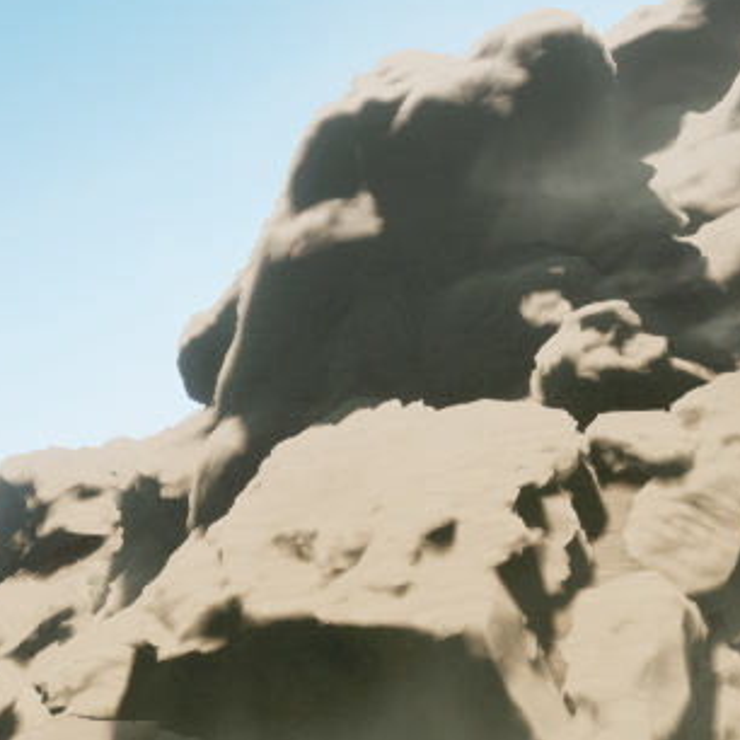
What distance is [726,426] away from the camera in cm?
4824

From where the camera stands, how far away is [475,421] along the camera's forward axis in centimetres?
5319

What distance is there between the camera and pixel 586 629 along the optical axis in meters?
39.1

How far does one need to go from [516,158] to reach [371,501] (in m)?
43.1

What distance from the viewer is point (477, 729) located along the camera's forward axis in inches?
1416

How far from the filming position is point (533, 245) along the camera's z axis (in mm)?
73965

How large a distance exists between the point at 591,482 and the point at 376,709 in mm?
18199

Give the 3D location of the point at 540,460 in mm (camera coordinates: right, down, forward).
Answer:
(9474, 5128, 47252)

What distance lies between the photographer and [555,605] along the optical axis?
41134 millimetres

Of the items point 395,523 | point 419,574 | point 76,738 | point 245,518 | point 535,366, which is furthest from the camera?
point 76,738

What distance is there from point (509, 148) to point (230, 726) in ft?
186

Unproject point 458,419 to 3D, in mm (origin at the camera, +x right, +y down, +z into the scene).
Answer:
(5599, 3243, 54400)

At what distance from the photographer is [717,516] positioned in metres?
44.3

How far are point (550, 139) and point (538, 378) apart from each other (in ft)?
96.3

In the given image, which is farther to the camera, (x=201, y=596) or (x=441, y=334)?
(x=441, y=334)

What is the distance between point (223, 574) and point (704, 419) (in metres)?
29.9

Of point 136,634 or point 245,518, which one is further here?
point 245,518

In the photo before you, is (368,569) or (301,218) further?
(301,218)

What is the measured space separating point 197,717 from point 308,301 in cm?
3937

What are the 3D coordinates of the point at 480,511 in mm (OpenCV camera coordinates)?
(5574, 7509, 43516)

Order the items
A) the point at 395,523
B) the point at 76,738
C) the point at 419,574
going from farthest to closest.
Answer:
the point at 76,738 > the point at 395,523 > the point at 419,574

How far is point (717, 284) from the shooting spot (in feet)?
242

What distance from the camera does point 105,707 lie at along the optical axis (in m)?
44.8
